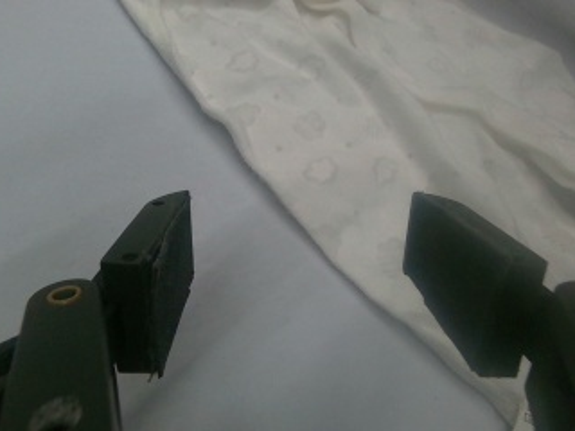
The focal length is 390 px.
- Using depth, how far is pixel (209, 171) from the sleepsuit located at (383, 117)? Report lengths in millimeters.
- 97 mm
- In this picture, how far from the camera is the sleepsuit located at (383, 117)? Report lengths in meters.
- 0.200 m
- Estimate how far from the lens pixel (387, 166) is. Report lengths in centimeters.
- 18.5 cm
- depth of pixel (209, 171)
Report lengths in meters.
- 0.154 m
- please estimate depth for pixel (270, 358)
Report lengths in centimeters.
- 12.8 cm
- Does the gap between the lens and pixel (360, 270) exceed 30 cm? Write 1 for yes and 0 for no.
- 0
